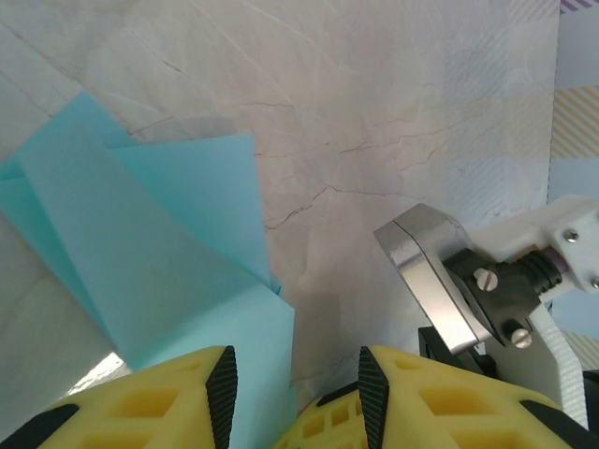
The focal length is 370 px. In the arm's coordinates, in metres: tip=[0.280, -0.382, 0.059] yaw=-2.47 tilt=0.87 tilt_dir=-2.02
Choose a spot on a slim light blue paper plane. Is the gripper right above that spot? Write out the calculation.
Slim light blue paper plane: at (151, 231)
Going straight down, the gripper lands at: (209, 325)
Gap right in the image ≈ -0.017 m
Gap up in the image ≈ 0.033 m
Image right, in the arm's axes = (cos(yaw), sin(yaw)) = (cos(-2.47), sin(-2.47)) = (-0.783, -0.622)
Image up, in the arm's axes = (-sin(yaw), cos(yaw)) = (0.622, -0.783)
Move = gap right * image right + gap up * image up = -0.017 * (-0.783, -0.622) + 0.033 * (0.622, -0.783) = (0.034, -0.015) m
Goal = tip + move = (0.280, -0.382) + (0.034, -0.015) = (0.314, -0.397) m
Distance to move = sqrt(0.034^2 + (-0.015)^2) = 0.037 m
Lined up (within 0.02 m)? 0.037 >= 0.02, so no
